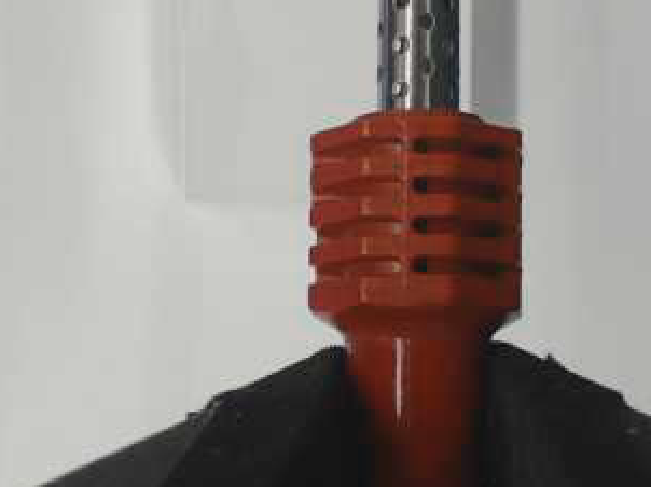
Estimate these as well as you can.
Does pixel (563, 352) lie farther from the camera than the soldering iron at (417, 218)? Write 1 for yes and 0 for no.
1
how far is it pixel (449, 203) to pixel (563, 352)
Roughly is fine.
6 inches
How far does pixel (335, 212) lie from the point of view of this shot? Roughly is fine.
6 inches
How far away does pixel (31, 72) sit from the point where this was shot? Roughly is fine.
11 inches
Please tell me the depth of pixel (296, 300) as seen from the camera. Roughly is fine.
11 inches
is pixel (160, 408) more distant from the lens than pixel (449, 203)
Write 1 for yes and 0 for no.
1
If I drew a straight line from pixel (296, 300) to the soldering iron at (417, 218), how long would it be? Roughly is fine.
5 inches
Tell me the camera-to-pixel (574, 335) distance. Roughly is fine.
11 inches
